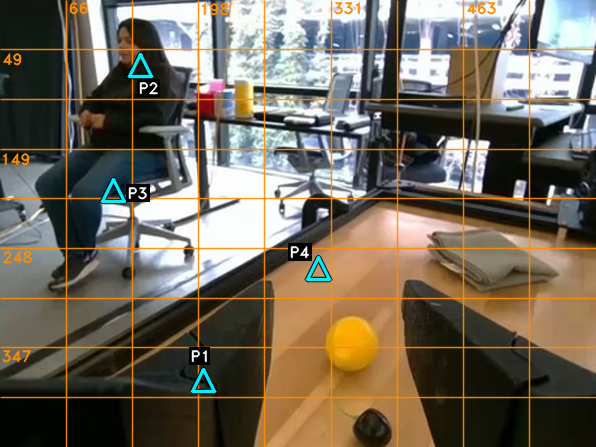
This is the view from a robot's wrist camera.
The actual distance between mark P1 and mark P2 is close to 2.24 meters.
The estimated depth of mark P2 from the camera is 2.02 meters.
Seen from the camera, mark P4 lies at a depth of 0.54 meters.
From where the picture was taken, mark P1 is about 0.06 meters away.
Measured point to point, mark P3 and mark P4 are 1.66 meters apart.
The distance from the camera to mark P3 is 1.94 meters.
